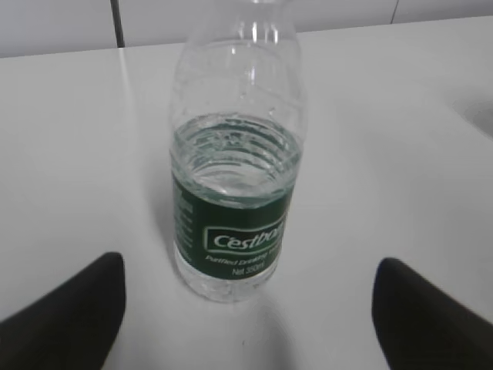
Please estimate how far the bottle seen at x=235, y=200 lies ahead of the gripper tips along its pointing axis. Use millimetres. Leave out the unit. 36
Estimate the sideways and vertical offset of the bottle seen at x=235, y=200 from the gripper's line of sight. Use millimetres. 7 to the left, 8 up
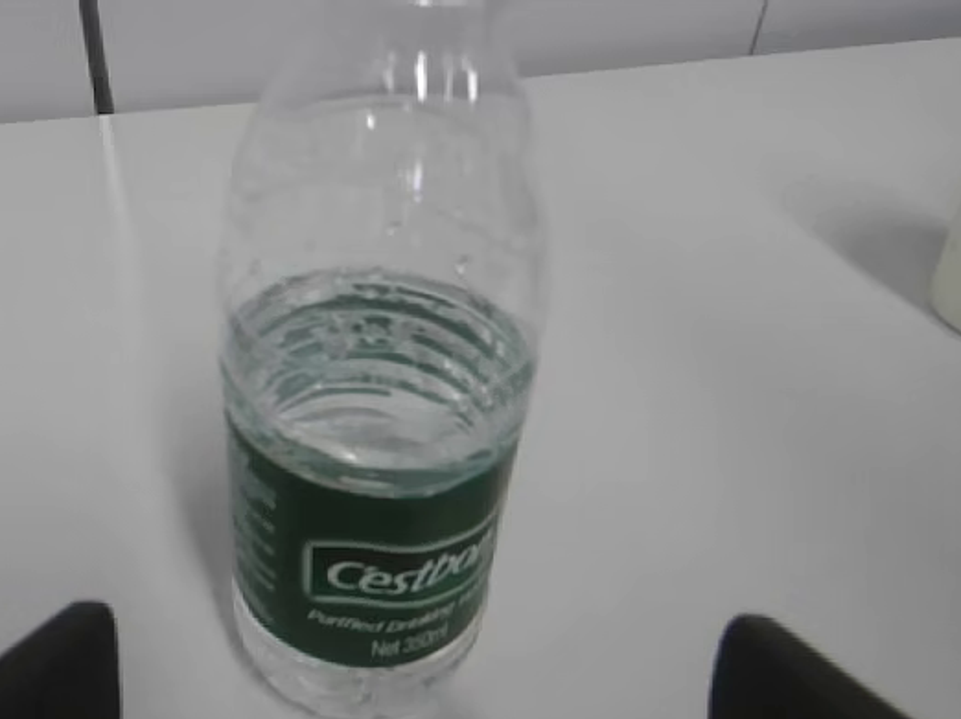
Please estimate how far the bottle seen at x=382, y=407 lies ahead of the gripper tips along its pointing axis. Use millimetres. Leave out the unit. 42
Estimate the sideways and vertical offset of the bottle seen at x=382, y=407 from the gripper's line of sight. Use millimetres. 7 to the left, 18 up
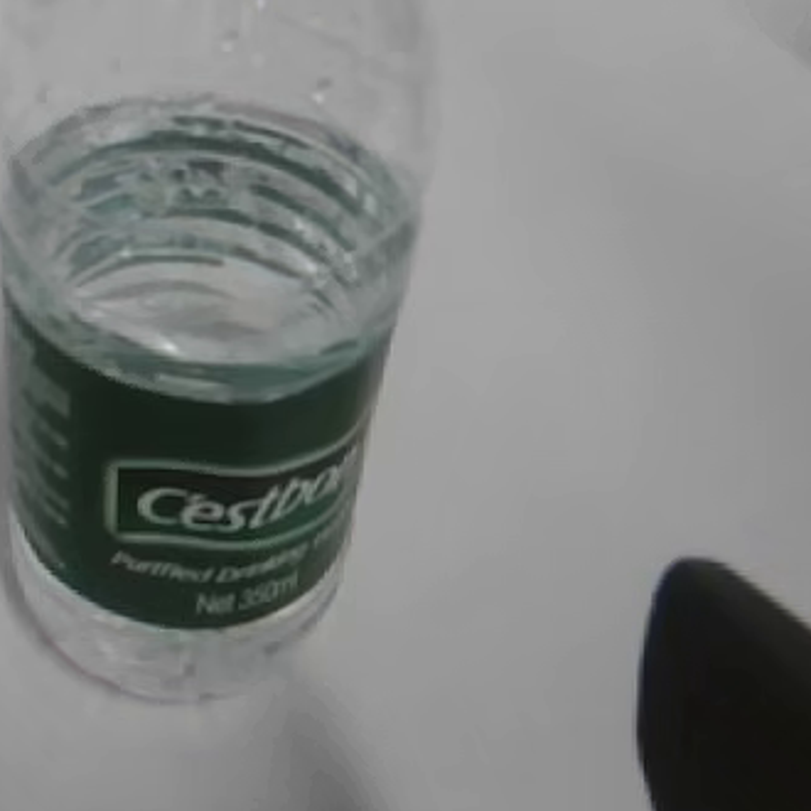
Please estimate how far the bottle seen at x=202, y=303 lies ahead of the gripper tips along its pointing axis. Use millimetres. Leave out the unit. 41
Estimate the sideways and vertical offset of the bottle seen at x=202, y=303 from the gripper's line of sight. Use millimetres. 7 to the left, 16 up
